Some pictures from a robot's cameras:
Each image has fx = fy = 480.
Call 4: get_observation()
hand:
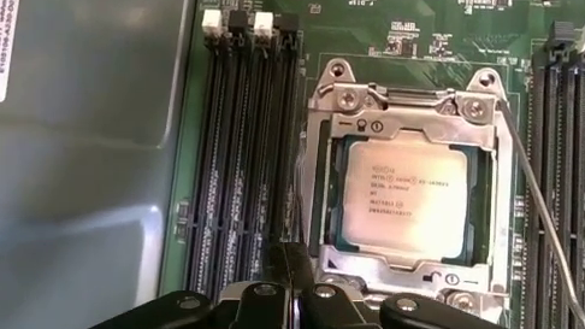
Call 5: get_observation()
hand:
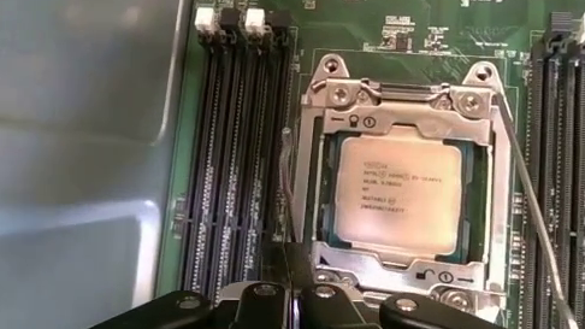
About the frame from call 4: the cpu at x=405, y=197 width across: 44 mm
